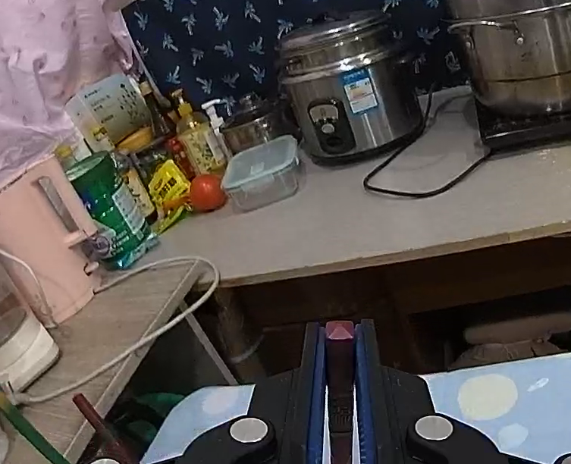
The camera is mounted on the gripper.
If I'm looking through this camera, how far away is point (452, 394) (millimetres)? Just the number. 398
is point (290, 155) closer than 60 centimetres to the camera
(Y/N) N.
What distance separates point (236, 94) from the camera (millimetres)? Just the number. 1250
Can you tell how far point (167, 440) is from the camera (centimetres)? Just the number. 50.3
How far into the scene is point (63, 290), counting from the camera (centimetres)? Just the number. 71.8
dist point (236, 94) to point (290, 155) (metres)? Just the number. 0.477
